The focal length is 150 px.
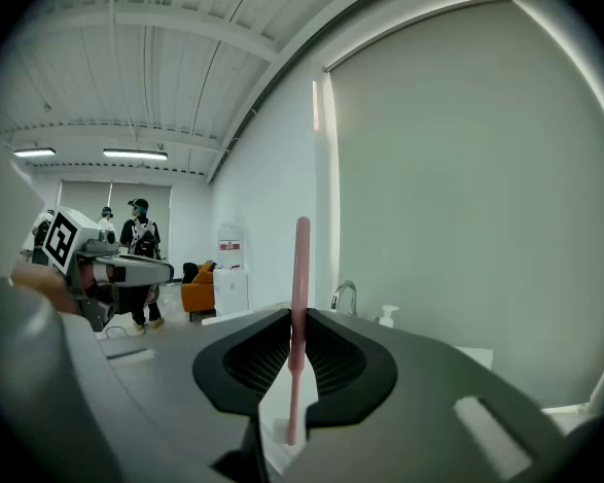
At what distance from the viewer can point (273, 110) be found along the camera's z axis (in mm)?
1203

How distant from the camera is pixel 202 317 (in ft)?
6.43

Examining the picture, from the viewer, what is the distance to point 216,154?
2.79 m

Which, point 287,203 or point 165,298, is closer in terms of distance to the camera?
point 287,203

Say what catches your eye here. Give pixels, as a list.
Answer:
- pink stick [302,276]

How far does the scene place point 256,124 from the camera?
1.49 meters

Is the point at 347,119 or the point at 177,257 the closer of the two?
the point at 347,119

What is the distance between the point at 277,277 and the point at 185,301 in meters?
1.73

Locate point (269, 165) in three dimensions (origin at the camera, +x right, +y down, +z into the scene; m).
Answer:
(-0.277, -0.639, 1.207)

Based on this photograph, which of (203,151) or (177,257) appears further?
(177,257)

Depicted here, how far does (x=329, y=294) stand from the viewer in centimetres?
87.0

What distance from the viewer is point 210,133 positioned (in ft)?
6.74

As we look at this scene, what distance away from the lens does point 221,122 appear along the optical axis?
6.034 ft

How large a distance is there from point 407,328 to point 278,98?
195.5 centimetres

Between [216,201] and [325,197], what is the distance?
118.50 inches

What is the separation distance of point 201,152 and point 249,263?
280.3 cm

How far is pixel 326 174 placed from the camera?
2.780 feet

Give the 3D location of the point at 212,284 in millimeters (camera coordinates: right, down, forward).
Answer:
(-1266, 621, 1997)
